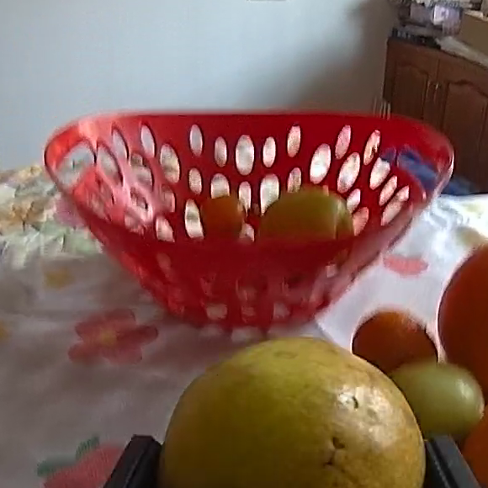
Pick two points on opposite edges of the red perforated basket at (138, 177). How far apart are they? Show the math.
Physical span ~ 15.7 cm
Edges: (83, 220), (412, 220)
Apparent span = 412 - 83 = 329 px
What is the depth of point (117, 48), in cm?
170.4
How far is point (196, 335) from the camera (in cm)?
30.2
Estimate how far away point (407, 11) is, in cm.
193.7
